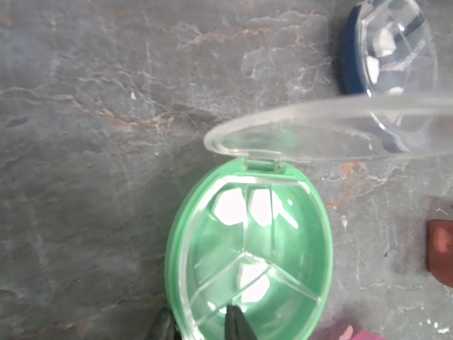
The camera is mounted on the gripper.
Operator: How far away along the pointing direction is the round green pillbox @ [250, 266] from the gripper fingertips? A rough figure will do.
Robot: 2 cm
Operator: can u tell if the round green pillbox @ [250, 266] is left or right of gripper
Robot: right
